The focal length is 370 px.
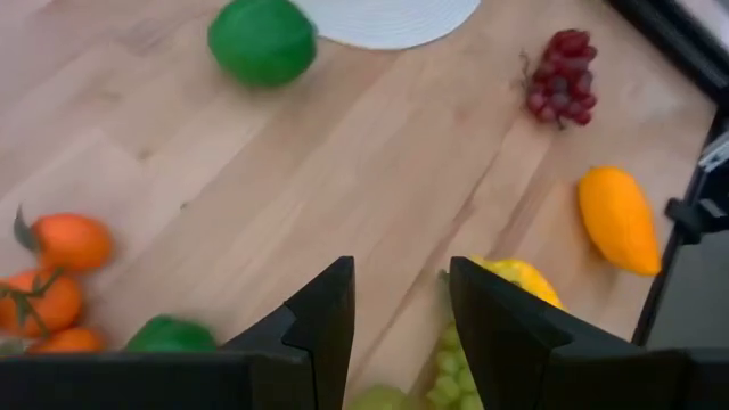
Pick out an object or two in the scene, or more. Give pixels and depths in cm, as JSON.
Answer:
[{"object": "stem", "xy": [40, 289], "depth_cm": 21.9}, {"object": "green fruit", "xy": [171, 335], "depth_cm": 22.5}]

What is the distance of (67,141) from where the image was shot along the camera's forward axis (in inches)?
10.75

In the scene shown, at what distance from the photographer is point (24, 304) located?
0.705ft

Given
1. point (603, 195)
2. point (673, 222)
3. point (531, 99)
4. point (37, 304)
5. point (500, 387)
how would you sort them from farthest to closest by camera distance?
1. point (673, 222)
2. point (531, 99)
3. point (603, 195)
4. point (37, 304)
5. point (500, 387)

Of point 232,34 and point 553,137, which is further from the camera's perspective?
point 553,137

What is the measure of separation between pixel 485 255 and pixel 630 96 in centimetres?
30.9

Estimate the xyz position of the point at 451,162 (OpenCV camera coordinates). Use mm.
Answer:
(83, -46, 365)

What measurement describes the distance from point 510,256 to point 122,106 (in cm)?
36.5

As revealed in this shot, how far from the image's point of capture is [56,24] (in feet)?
0.945

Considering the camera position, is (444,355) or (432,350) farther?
(432,350)

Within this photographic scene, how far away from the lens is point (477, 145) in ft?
1.240

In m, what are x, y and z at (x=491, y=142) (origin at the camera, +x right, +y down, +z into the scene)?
(0.129, -0.068, 0.384)

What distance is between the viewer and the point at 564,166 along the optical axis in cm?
40.5

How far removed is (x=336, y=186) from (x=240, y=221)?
3.37 inches

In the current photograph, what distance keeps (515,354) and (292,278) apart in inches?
9.82

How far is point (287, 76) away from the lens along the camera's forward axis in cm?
29.8

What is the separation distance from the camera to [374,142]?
1.133ft

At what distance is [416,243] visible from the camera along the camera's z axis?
1.099 feet
